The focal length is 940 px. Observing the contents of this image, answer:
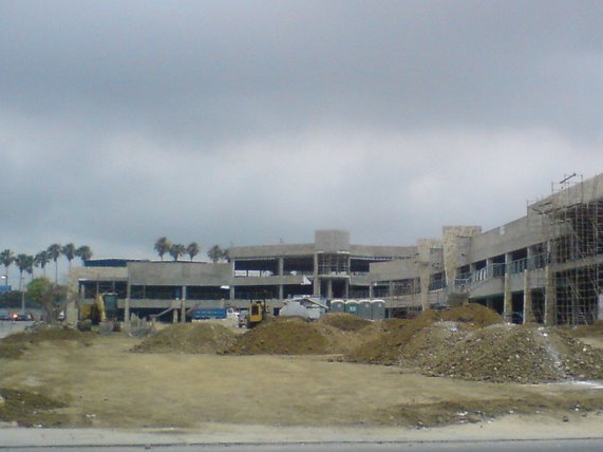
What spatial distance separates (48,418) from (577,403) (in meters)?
13.3

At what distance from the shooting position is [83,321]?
3140 inches

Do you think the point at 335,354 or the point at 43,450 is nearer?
the point at 43,450

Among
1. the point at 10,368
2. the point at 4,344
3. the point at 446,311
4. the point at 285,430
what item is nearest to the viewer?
the point at 285,430

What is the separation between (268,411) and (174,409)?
2.32m

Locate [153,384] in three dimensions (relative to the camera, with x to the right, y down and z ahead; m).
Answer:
(-4.62, 5.00, 29.87)

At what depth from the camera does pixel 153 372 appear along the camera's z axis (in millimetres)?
35582

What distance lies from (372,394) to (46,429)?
35.3ft

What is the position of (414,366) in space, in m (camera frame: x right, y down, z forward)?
(4.74, 5.91, 39.12)

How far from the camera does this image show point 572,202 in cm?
6876

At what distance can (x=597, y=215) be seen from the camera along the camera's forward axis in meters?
65.7

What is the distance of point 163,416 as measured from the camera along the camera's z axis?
2206 centimetres

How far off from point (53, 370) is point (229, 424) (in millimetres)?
16772

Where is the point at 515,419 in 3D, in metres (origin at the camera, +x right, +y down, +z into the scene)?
(5.12, 4.63, 22.13)

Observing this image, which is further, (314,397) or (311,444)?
(314,397)

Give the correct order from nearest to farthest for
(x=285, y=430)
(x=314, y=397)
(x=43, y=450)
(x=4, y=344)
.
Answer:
(x=43, y=450)
(x=285, y=430)
(x=314, y=397)
(x=4, y=344)

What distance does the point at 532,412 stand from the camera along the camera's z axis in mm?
22903

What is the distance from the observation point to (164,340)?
57.4 m

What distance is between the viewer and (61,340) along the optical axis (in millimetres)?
60227

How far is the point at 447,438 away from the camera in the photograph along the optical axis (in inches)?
757

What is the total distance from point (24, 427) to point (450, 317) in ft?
129

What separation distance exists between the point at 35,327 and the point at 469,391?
49696 mm

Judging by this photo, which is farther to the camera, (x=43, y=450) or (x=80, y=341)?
(x=80, y=341)
